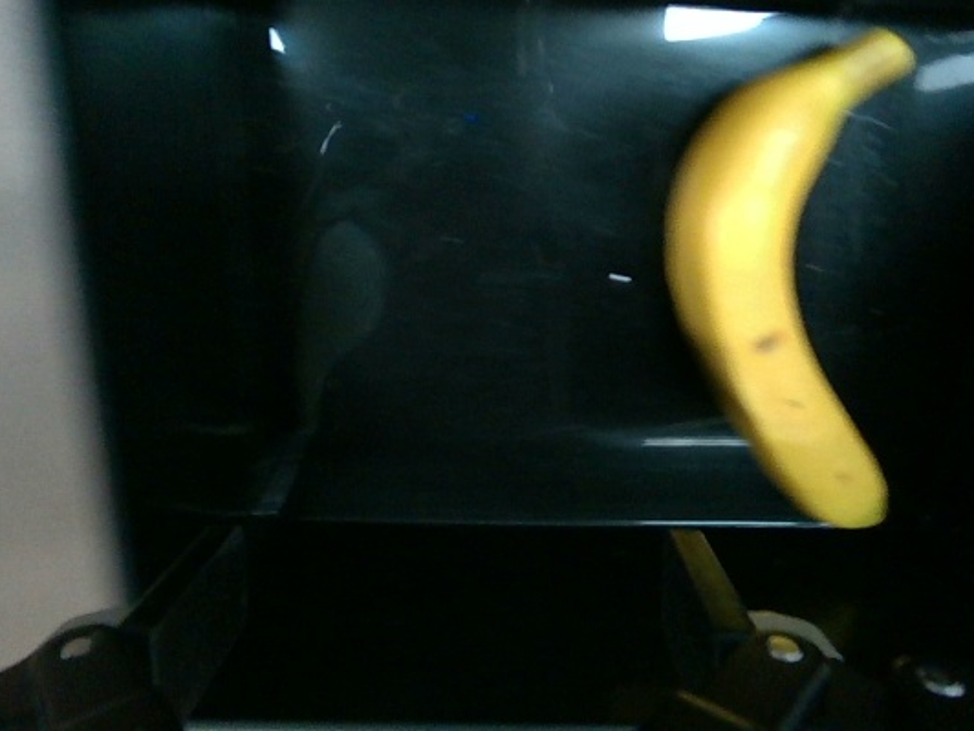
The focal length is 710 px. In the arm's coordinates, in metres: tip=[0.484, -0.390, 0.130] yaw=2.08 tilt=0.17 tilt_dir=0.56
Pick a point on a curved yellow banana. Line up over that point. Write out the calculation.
Curved yellow banana: pixel (751, 167)
Spot straight below the gripper: (469, 368)
Gap right in the image: about 0.097 m
Gap up in the image: about 0.082 m
Image right, in the arm's axes = (cos(yaw), sin(yaw)) = (cos(2.08), sin(2.08)) = (-0.487, 0.873)
Image up, in the arm's axes = (-sin(yaw), cos(yaw)) = (-0.873, -0.487)
Move = gap right * image right + gap up * image up = 0.097 * (-0.487, 0.873) + 0.082 * (-0.873, -0.487) = (-0.119, 0.045) m
Target = tip + move = (0.484, -0.390) + (-0.119, 0.045) = (0.365, -0.345) m
Length of the move = sqrt((-0.119)^2 + 0.045^2) = 0.127 m
Lined up before the move (within 0.02 m)? 0.127 >= 0.02, so no
